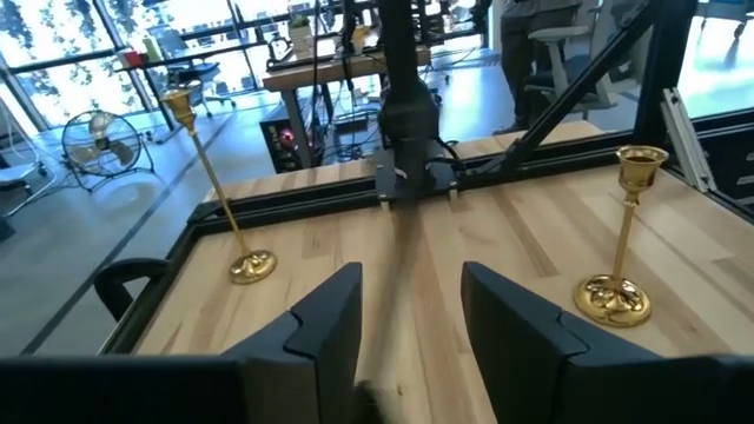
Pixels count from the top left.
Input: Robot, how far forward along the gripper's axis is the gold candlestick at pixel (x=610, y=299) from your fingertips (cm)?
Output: 23.1
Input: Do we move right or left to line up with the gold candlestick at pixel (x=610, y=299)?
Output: right
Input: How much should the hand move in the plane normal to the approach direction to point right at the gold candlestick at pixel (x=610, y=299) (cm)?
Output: right 22.0; down 15.3
